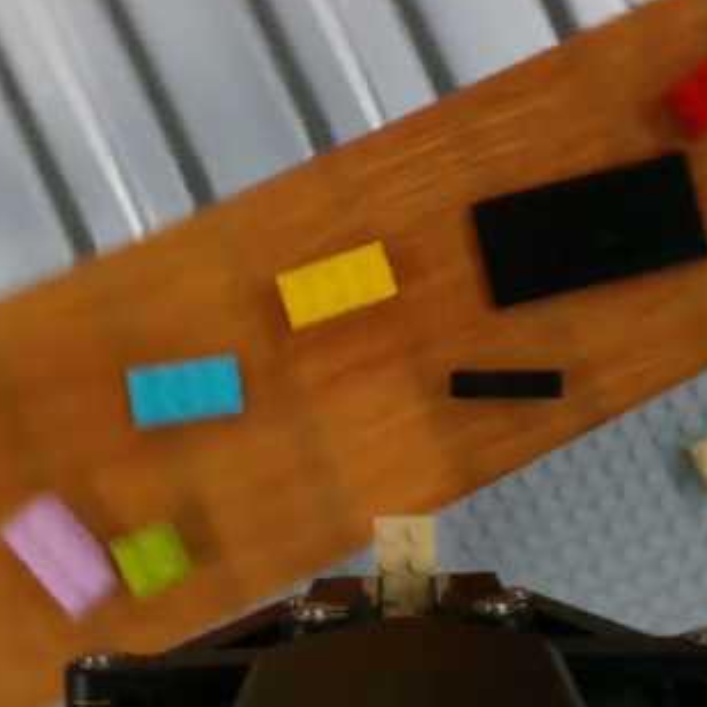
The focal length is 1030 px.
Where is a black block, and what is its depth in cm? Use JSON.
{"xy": [591, 230], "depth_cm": 30.0}
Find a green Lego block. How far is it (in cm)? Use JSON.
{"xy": [152, 554], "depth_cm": 30.2}
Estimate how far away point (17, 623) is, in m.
0.314
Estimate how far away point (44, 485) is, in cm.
31.4
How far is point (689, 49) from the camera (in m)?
0.305
